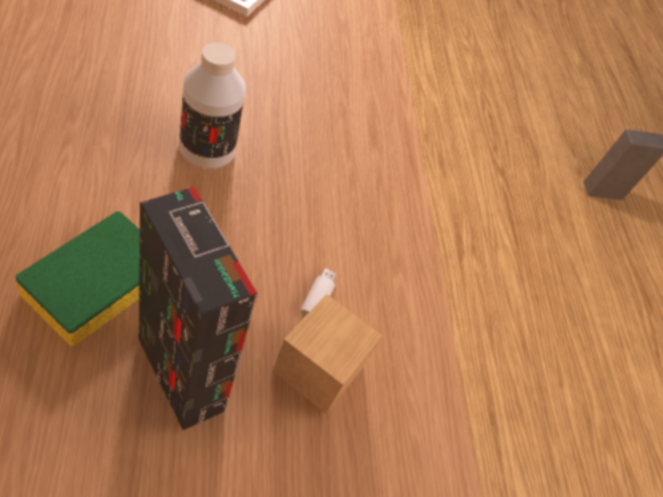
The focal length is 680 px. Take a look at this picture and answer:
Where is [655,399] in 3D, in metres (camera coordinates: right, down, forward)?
(0.742, 0.346, 1.593)

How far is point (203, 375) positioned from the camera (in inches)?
18.32

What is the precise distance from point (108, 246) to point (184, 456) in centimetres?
19.1

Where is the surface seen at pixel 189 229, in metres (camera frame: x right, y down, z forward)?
(-0.088, -0.012, 0.423)

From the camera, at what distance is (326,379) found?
0.537m

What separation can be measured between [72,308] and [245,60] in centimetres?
39.5

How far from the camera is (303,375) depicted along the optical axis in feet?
1.819

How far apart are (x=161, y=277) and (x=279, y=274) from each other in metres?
0.213

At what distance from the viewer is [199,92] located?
0.630 m

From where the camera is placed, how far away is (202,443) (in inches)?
20.95

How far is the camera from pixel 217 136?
665 mm

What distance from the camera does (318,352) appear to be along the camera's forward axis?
53.7cm

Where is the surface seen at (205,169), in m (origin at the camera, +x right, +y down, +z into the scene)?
(-0.129, -0.081, 0.698)

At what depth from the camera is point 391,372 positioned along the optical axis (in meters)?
0.610

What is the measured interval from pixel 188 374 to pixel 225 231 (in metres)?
0.222

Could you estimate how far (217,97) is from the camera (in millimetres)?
631
